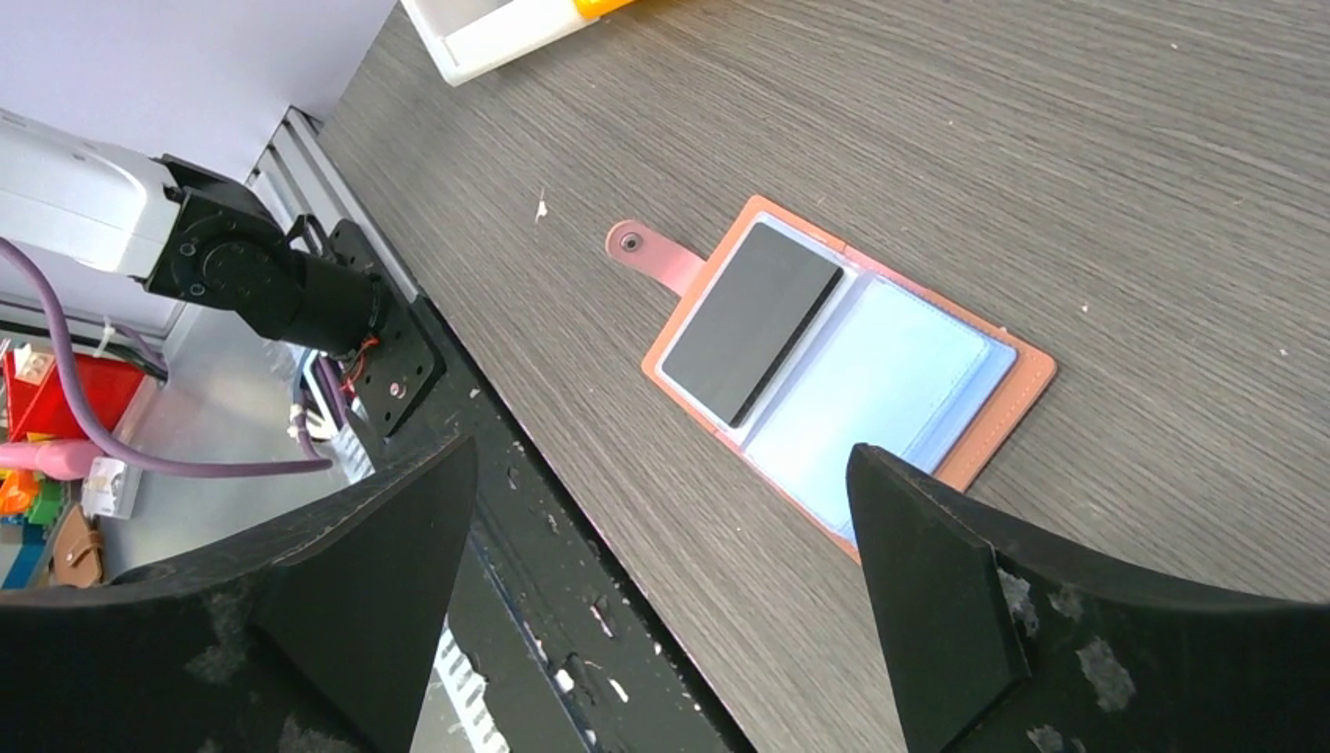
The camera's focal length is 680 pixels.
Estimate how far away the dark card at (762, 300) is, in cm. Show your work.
Actual size ≈ 8.6 cm
Endpoints: (696, 399), (801, 245)
Size in pixels = √((801 − 696)² + (399 − 245)²) = 186 px
Distance from the camera = focal length × actual size ÷ size in pixels = 680 × 8.6 ÷ 186 = 31.4 cm
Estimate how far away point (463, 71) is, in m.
0.45
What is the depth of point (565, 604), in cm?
34.8
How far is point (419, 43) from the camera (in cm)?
55.3
